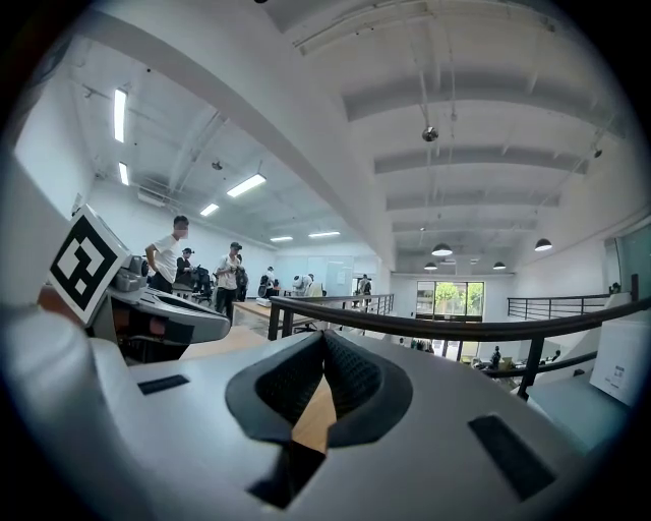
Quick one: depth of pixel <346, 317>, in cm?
Depth: 76.7 cm.
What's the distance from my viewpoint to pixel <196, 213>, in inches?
The depth is 188.5 in.
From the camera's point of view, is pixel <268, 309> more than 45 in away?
yes
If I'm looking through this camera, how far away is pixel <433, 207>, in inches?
About 152.4 in from the camera.
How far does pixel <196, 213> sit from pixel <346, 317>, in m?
About 6.727 m, straight-line.
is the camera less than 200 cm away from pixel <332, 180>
yes
